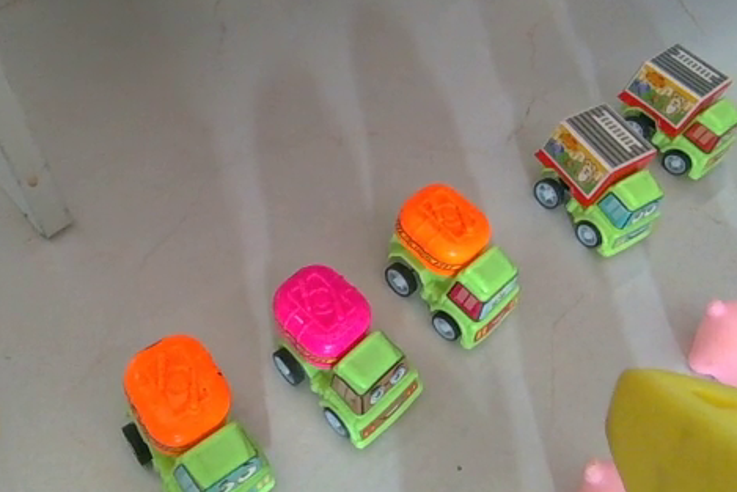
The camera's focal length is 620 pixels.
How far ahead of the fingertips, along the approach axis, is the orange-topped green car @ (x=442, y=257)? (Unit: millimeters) 103
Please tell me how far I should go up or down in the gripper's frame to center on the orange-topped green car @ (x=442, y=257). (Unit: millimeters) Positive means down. 41
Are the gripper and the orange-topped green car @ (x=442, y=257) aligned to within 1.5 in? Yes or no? no
